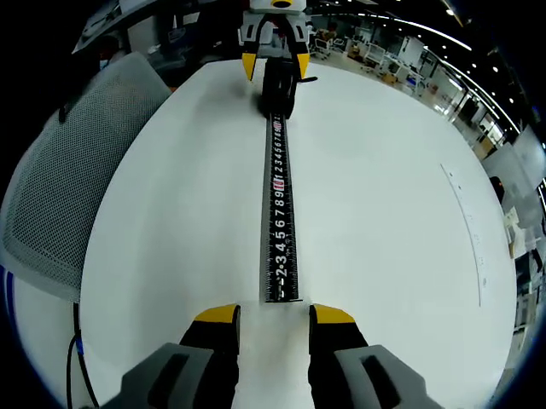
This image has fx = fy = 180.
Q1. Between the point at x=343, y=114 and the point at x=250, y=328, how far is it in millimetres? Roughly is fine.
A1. It comes to 329 mm.

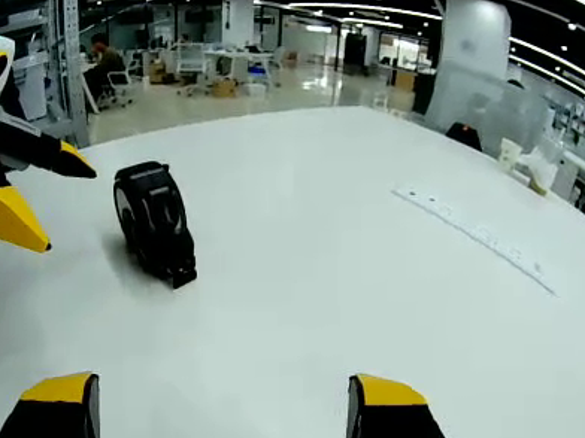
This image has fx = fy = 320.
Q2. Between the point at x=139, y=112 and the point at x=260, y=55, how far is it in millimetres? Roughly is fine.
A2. It comes to 2234 mm.

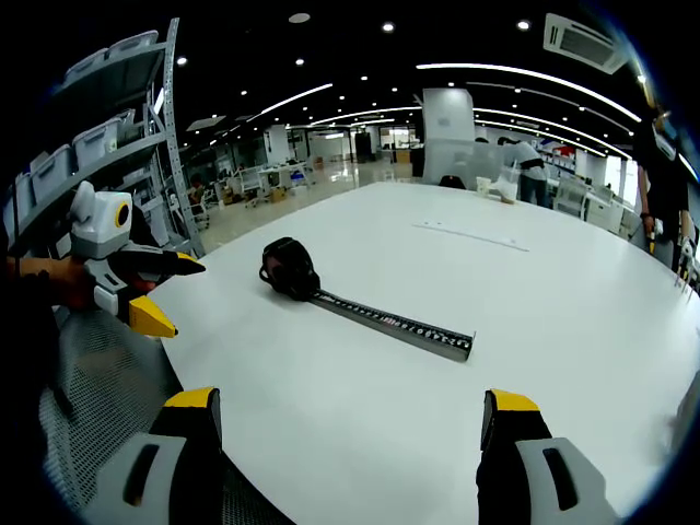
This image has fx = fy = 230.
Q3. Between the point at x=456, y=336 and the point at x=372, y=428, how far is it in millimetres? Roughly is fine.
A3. It comes to 133 mm.

